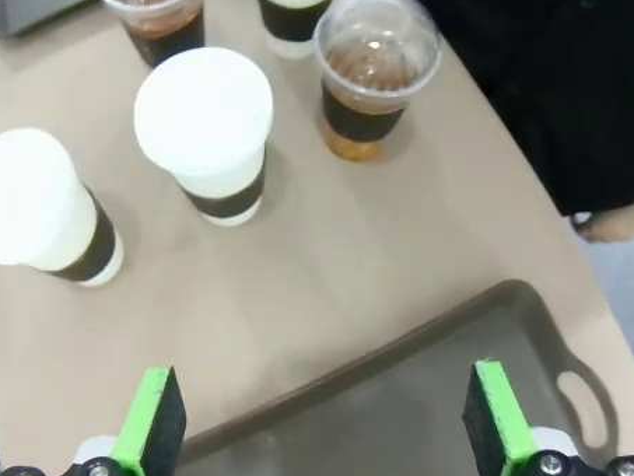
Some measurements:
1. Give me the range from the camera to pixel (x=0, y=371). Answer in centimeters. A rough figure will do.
40 cm
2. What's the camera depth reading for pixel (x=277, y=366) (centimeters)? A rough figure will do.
42 cm
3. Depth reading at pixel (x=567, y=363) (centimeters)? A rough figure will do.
41 cm
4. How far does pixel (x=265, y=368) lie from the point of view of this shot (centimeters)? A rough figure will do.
42 cm
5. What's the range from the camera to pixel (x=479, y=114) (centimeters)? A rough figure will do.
50 cm
